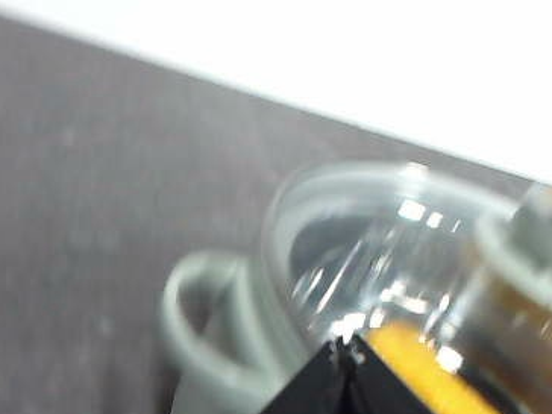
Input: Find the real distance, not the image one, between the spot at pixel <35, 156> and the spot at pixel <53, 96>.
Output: ~114 mm
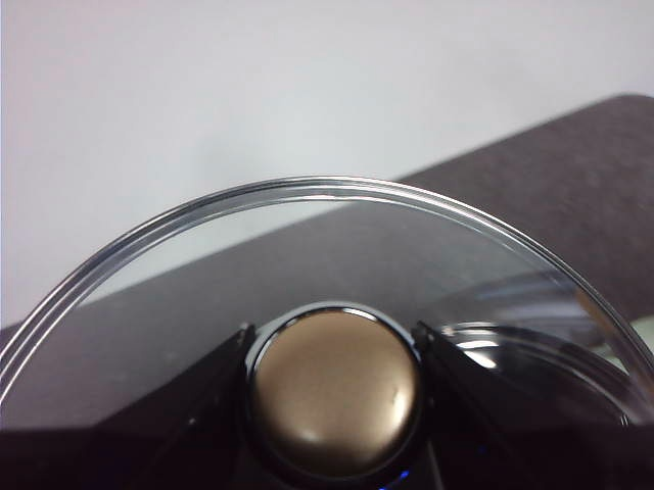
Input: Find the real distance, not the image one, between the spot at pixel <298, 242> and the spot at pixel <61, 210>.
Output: ~350 mm
